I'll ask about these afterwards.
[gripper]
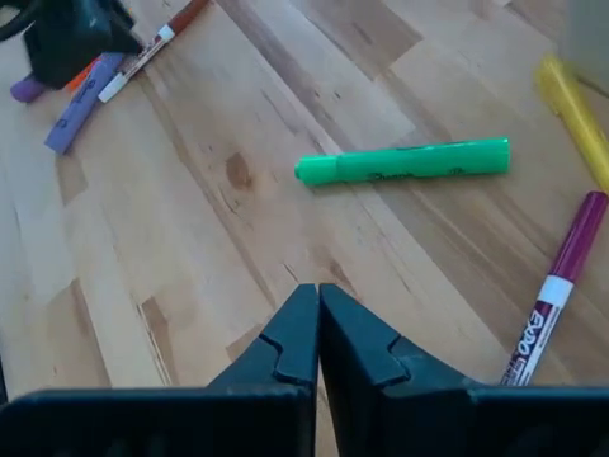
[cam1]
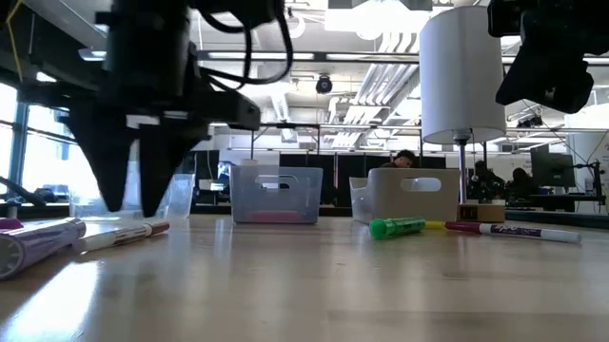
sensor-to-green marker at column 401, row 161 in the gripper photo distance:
239 millimeters
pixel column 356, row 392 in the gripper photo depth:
71 millimeters
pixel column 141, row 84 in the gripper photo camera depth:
361 millimeters
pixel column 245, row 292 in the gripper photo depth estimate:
264 millimeters
